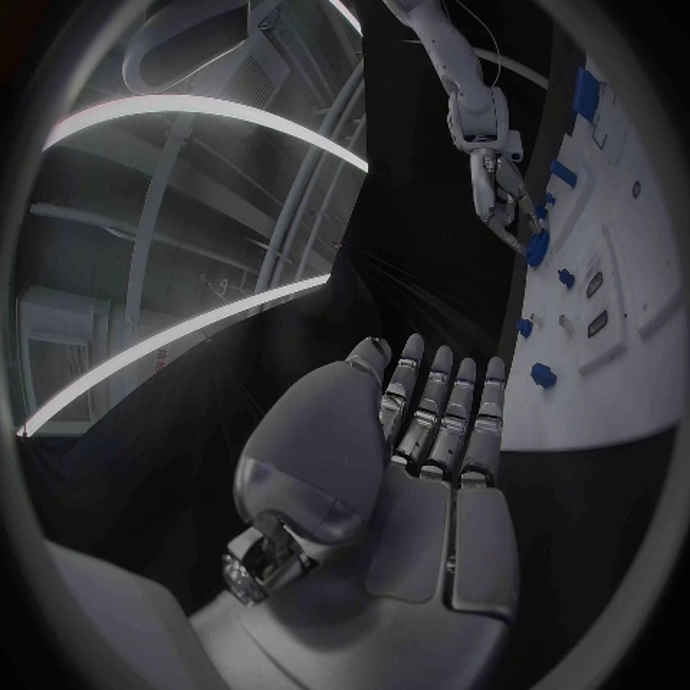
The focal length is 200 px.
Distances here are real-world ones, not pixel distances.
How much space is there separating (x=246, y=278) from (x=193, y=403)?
6.680ft

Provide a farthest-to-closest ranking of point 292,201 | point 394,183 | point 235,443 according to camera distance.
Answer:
1. point 292,201
2. point 394,183
3. point 235,443

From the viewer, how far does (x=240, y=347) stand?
33.55 inches

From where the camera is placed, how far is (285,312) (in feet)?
3.64

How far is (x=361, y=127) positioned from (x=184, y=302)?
9.607 feet

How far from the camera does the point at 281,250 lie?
7.671 ft

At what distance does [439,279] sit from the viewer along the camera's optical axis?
119.9cm

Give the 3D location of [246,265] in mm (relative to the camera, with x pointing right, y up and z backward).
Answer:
(-1300, 842, -2219)

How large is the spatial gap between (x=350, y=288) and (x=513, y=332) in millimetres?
1207

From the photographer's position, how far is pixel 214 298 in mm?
2110

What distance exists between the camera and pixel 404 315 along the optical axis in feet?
3.90

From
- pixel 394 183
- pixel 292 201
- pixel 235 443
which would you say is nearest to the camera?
pixel 235 443

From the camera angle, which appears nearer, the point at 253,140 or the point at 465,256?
the point at 465,256

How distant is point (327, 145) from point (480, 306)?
1.70 metres

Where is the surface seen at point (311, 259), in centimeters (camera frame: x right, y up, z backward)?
(-62.1, 117.1, -309.2)

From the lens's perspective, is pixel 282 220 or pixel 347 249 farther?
pixel 282 220

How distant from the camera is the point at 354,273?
4.744 feet

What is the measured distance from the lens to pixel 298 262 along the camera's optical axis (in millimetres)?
2908

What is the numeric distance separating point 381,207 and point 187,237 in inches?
77.32

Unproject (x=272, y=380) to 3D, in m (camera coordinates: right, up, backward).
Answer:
(-0.318, -0.108, -0.777)

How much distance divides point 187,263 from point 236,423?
202.5 cm

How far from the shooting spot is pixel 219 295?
6.834 feet
